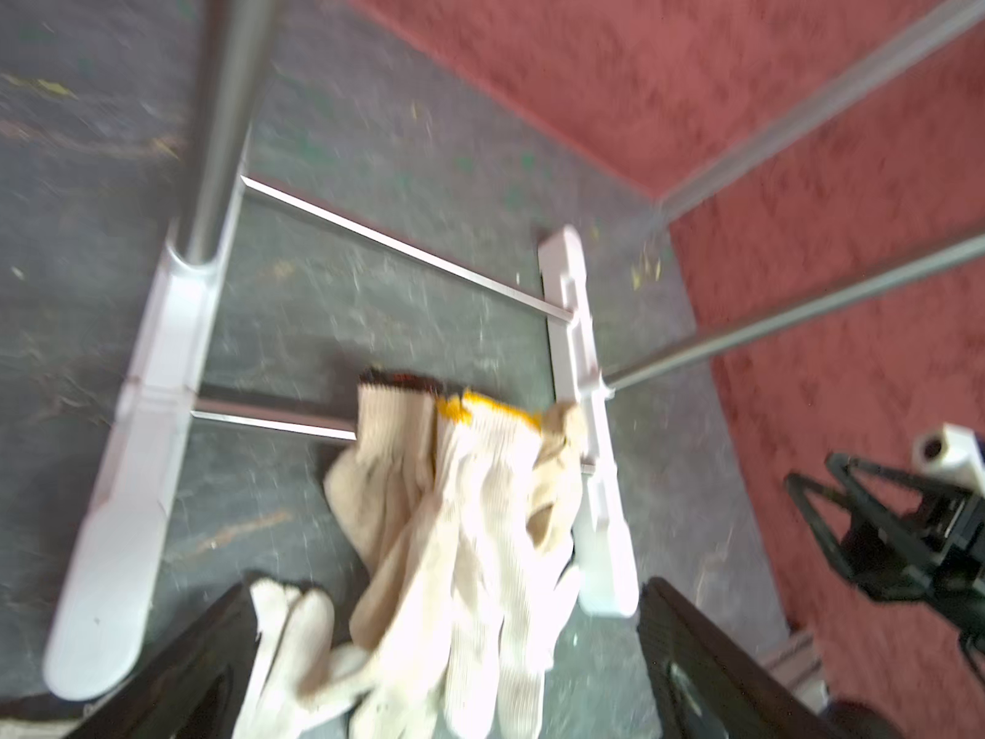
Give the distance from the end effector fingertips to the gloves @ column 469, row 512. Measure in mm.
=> 197 mm
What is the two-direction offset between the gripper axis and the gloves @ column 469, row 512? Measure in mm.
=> 15 mm to the right; 126 mm down
